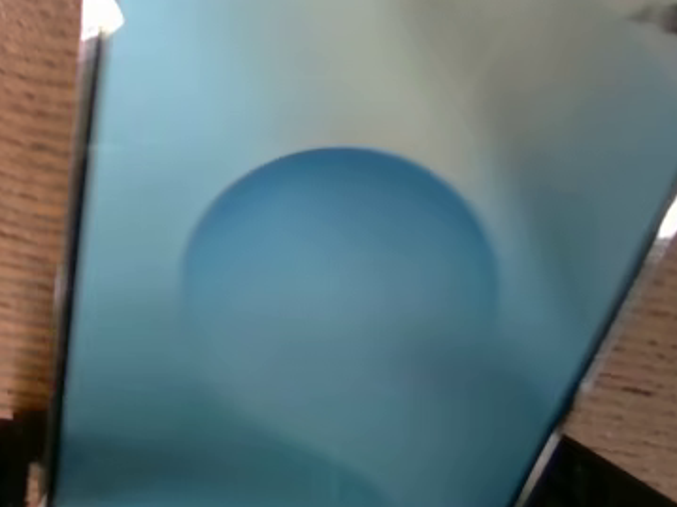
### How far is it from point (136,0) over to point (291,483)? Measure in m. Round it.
0.07

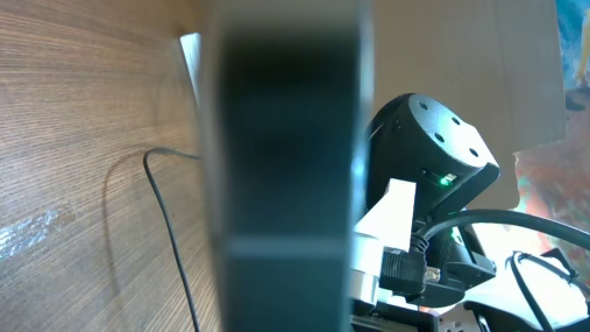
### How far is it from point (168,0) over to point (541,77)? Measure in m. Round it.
0.93

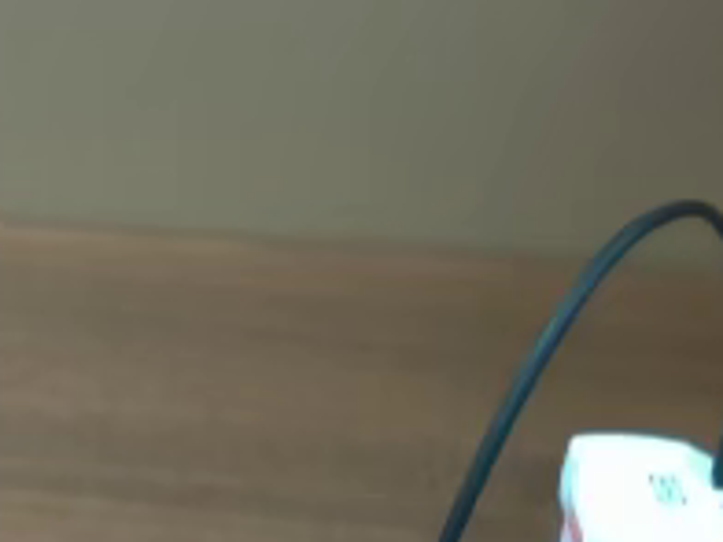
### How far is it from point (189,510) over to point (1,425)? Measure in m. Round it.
0.09

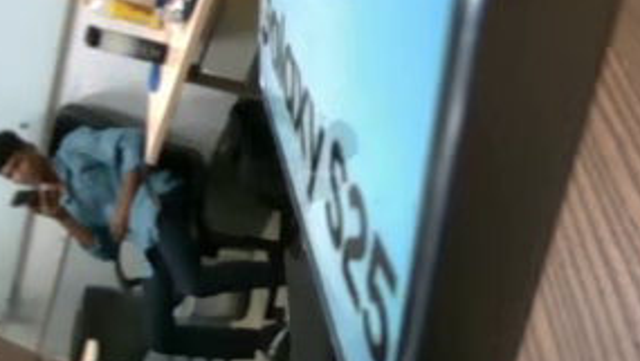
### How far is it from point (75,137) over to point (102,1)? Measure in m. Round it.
0.56

